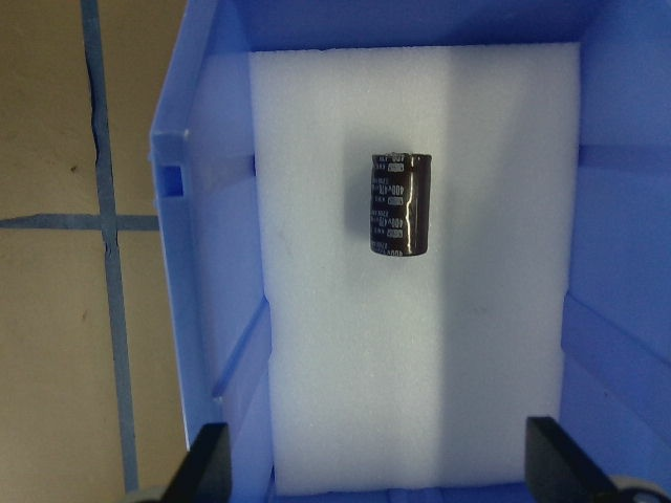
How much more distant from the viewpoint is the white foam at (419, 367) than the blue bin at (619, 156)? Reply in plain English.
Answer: Compared with the blue bin at (619, 156), the white foam at (419, 367) is farther from the lens by 6.2 centimeters.
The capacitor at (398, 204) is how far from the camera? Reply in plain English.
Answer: Relative to the camera, the capacitor at (398, 204) sits at a depth of 23.8 centimeters.
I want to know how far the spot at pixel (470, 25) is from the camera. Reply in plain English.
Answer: The estimated depth of the spot at pixel (470, 25) from the camera is 24.5 centimeters.
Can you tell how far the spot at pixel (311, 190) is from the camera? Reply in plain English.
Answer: Seen from the camera, the spot at pixel (311, 190) lies at a depth of 28.0 centimeters.
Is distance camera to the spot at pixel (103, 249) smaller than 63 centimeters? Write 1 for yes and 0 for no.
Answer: 1
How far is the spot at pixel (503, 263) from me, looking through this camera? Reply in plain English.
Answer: In this image, the depth of the spot at pixel (503, 263) is roughly 28.8 centimeters.
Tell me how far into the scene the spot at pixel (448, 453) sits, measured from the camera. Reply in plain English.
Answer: The spot at pixel (448, 453) is at a depth of 31.4 centimeters.
